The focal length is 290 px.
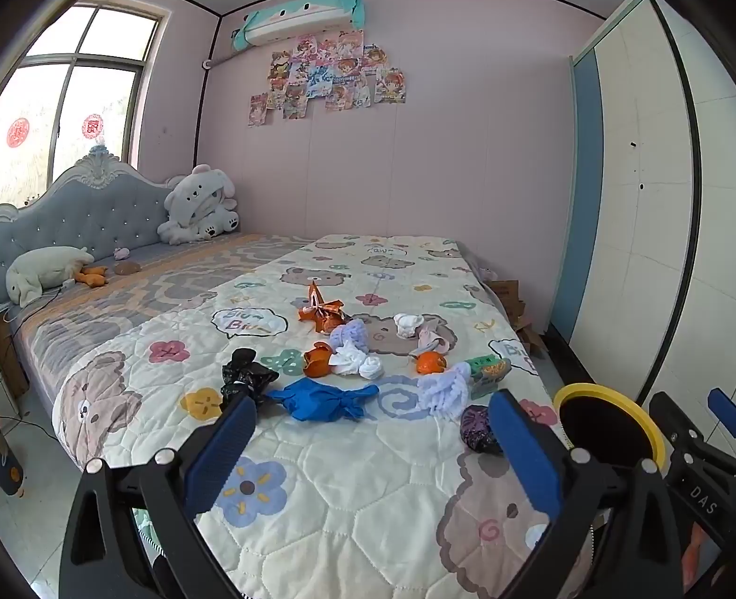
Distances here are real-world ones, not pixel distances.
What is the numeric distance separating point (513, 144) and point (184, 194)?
227.3 cm

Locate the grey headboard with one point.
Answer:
(89, 214)

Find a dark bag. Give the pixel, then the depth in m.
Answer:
(476, 426), 0.288 m

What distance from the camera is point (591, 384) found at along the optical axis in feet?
1.478

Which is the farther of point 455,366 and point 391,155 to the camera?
point 391,155

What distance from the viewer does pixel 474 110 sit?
1.473 meters

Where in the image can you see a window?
[65,97]

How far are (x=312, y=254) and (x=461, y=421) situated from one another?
1.175 m

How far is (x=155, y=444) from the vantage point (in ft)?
0.765

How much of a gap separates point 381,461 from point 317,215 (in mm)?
1913

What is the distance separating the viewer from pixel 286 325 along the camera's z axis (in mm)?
593

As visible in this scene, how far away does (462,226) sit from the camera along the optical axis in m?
1.752

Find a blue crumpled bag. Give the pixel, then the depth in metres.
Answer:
[323,398], 0.317 metres

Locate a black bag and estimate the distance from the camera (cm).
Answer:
[243, 378], 34.9 cm

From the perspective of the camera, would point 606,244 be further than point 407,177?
No

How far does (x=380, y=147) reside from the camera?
67.58 inches

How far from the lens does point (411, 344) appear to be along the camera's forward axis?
1.771 ft

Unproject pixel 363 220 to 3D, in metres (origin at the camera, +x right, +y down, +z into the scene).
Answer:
(-0.029, -0.534, 1.912)

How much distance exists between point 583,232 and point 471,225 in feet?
2.394

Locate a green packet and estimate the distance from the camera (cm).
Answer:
(486,368), 39.4 cm

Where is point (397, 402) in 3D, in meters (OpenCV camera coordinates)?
(0.040, 0.139, 0.372)

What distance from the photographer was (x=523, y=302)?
1778 mm

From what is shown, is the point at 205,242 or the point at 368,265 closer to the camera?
the point at 368,265
